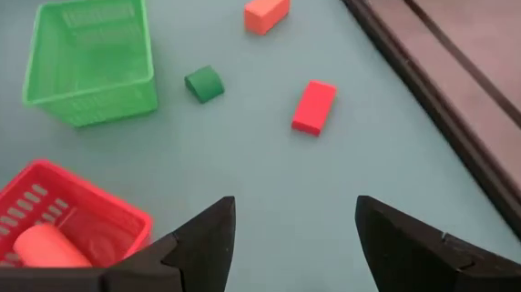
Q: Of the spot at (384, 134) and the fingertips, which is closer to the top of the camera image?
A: The spot at (384, 134).
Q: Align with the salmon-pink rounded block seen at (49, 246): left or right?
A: Left.
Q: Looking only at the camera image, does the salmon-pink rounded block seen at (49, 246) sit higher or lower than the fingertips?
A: Lower.
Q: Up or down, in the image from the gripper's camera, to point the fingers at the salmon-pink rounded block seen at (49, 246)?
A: Down.
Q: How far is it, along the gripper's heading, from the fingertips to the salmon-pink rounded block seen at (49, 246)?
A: 77mm.
